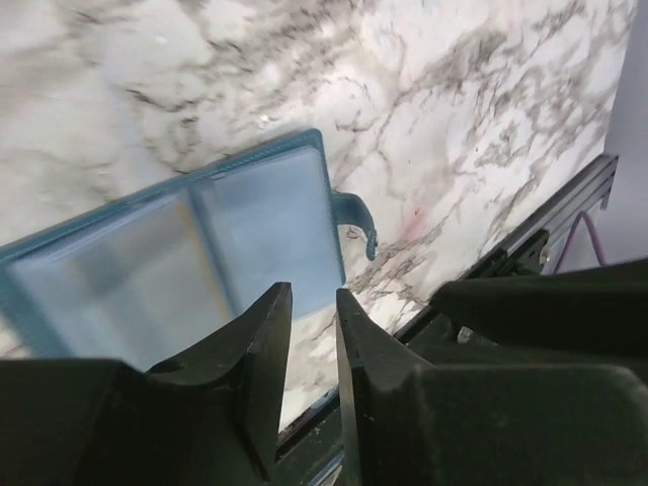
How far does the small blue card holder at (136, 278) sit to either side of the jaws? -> 7.3 cm left.
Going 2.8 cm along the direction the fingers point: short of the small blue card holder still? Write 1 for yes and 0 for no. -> 0
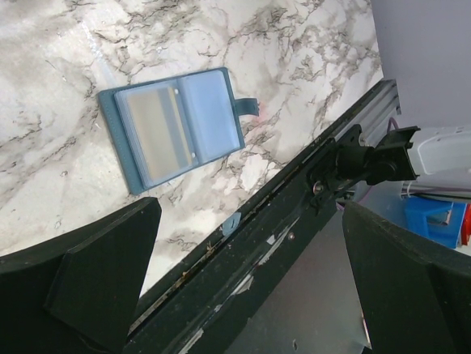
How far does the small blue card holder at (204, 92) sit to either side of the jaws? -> 5.8 cm left.
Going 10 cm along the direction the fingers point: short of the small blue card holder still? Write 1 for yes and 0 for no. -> 1
